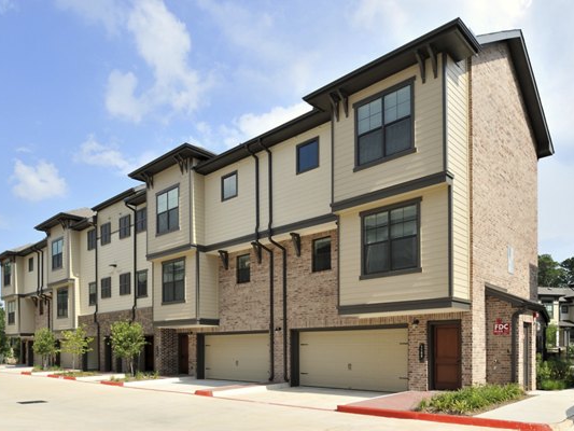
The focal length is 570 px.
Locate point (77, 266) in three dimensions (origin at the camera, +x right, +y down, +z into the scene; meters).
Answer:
(-14.29, 3.48, 38.74)

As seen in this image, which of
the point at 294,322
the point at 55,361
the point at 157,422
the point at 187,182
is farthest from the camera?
the point at 55,361

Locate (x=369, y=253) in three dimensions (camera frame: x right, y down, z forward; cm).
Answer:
(256, 118, 1741)

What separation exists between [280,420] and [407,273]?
18.0ft

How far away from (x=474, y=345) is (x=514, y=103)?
32.4 feet

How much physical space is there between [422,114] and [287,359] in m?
11.0

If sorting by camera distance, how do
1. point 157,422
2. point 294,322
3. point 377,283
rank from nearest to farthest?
point 157,422
point 377,283
point 294,322

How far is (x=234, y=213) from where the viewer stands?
81.1 feet

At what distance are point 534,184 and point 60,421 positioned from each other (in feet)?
63.8

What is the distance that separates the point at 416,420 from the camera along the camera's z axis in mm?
13187

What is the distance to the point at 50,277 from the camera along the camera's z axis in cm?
4135

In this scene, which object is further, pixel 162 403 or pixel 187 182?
pixel 187 182

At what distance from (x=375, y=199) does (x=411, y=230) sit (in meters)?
1.47

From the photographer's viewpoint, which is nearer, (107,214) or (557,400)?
(557,400)

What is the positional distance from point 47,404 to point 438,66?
16.6m

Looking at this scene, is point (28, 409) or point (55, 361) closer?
point (28, 409)

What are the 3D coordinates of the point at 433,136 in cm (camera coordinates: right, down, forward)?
(414, -224, 1593)

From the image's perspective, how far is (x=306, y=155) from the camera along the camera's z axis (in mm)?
21741

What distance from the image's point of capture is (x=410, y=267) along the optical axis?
16179mm

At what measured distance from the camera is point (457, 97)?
54.5ft

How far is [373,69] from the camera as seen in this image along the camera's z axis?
17241 millimetres

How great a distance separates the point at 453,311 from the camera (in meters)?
16.2

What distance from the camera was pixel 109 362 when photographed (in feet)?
116
